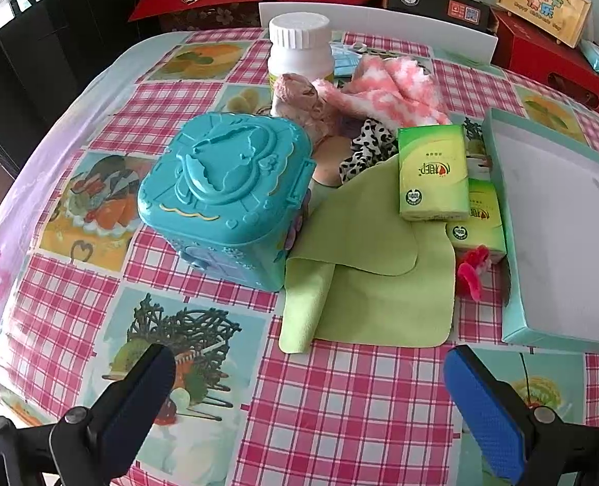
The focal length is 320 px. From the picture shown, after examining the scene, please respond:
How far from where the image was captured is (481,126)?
28.9cm

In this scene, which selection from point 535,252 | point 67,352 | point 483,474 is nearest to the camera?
point 483,474

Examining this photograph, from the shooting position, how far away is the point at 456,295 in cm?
19.7

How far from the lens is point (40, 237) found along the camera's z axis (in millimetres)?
234

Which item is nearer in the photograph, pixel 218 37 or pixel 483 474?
pixel 483 474

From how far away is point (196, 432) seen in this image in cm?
15.6

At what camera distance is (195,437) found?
6.08 inches

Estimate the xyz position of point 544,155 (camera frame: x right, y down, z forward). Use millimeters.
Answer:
(270, -101, 264)

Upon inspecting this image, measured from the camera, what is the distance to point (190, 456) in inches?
5.81

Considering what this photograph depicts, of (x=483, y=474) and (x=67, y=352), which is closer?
(x=483, y=474)

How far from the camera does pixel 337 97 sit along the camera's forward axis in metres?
0.22

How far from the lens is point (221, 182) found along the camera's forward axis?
0.14 metres

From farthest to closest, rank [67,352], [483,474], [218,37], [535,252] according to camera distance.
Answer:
[218,37] → [535,252] → [67,352] → [483,474]

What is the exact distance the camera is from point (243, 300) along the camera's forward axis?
0.20 meters

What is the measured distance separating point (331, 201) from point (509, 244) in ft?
0.42

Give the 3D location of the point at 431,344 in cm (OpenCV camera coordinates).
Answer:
(8.3, 6.3, 18.0)

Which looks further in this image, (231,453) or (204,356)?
(204,356)

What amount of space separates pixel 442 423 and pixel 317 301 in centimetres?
10.9

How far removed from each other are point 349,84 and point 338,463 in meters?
0.29

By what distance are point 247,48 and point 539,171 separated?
0.39 m

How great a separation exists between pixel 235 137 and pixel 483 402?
0.515ft

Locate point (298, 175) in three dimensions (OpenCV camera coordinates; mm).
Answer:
(-1, -32, 150)

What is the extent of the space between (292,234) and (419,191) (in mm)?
87
